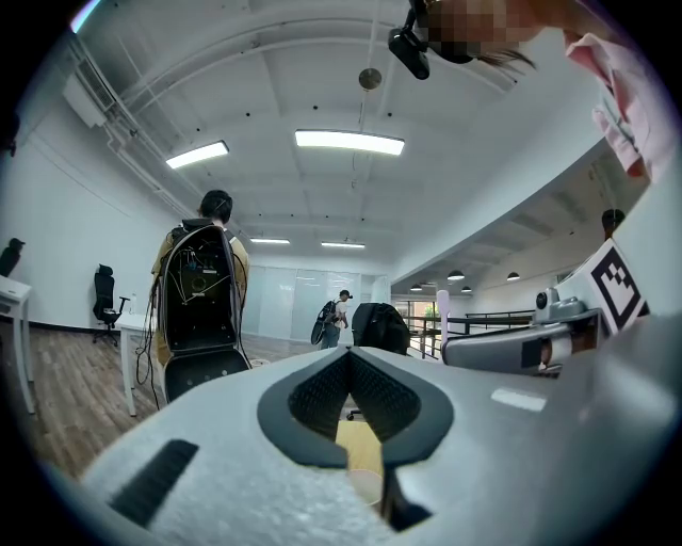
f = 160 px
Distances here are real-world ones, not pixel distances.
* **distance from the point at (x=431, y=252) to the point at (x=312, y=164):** 2.93 metres
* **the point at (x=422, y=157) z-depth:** 2.34 metres
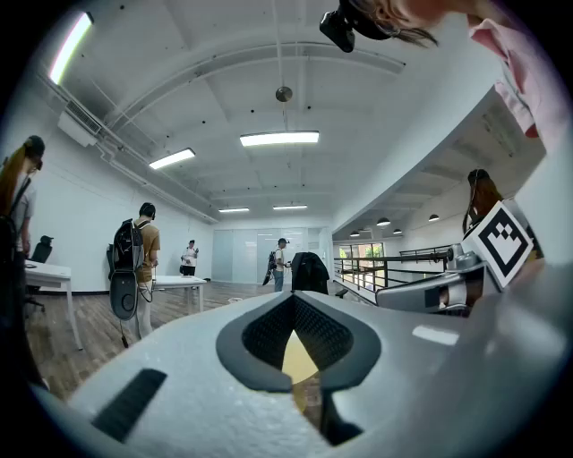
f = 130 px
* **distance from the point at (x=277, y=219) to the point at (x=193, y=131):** 4.18 metres
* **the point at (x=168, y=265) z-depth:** 3.26 metres
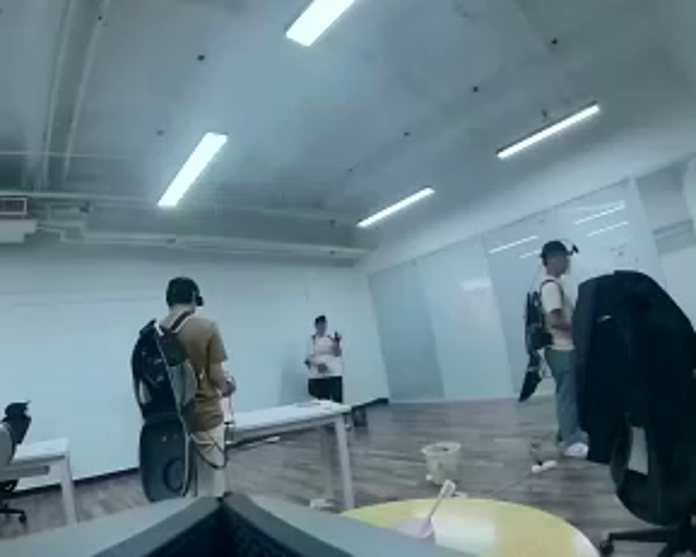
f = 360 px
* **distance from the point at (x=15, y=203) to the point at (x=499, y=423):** 5.39 metres
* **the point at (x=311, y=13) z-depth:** 1.74 metres
